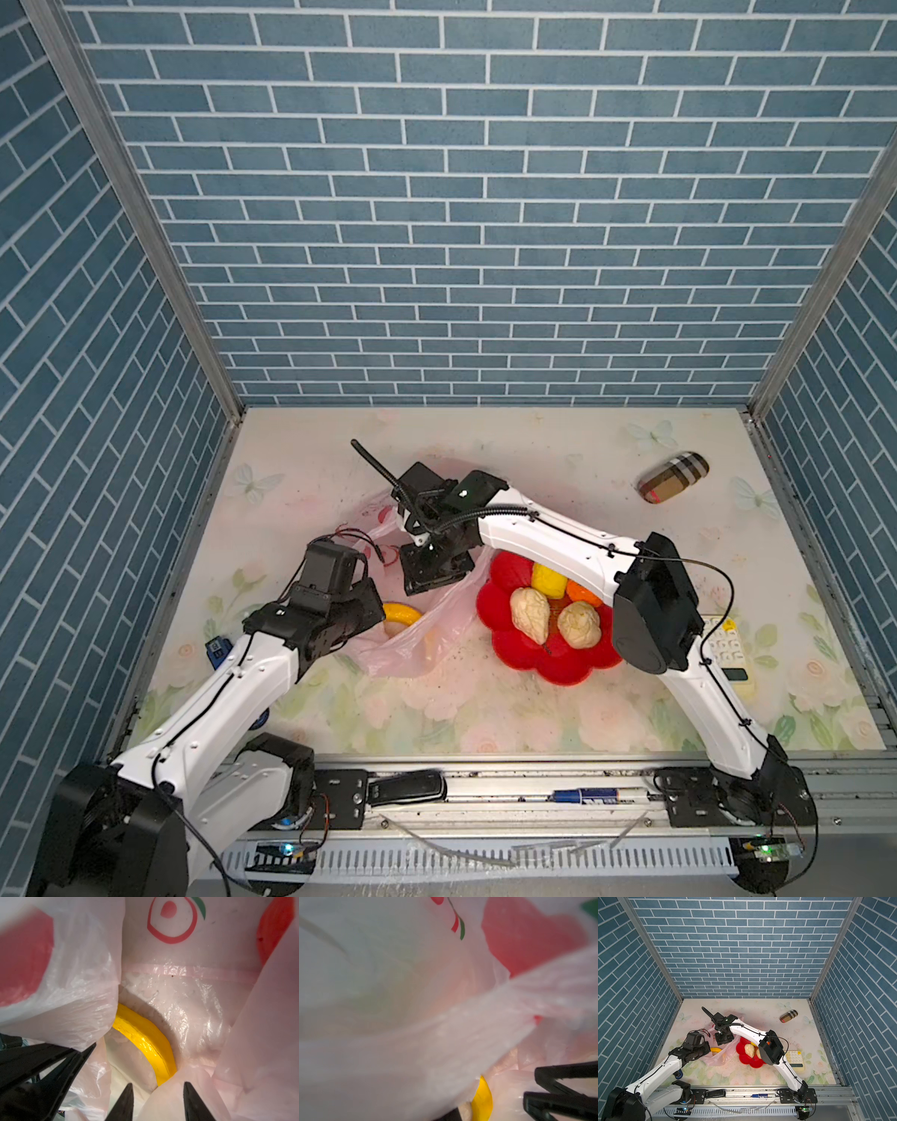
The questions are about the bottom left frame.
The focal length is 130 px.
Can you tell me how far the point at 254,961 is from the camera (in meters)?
0.110

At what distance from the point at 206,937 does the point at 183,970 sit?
0.034 metres

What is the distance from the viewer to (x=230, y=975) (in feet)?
0.395

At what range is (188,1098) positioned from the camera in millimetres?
75

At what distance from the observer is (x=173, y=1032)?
0.159 meters

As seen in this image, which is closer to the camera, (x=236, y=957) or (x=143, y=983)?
(x=236, y=957)

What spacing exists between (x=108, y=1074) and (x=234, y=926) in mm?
187

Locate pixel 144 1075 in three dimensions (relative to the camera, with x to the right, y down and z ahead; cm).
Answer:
(-0.7, 9.5, 19.6)

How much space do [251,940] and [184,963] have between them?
0.191 feet

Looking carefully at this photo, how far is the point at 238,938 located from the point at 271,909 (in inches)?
0.98

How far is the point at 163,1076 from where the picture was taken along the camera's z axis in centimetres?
15.6

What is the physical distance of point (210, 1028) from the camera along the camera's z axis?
0.139m

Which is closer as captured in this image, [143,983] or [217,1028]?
[217,1028]

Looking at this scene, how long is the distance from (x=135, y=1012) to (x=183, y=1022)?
0.201 ft

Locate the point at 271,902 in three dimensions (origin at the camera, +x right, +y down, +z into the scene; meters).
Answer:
(0.094, -0.076, 0.097)

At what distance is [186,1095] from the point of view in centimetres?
8.0

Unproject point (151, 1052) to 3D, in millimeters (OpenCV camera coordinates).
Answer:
(3, 48, 150)

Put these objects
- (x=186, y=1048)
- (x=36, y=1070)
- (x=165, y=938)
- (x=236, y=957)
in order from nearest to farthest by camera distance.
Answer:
(x=36, y=1070) < (x=236, y=957) < (x=165, y=938) < (x=186, y=1048)

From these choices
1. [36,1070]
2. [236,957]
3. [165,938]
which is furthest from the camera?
[165,938]

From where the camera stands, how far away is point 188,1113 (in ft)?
0.252

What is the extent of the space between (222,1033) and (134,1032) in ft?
0.324

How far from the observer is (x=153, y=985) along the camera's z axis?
0.154m
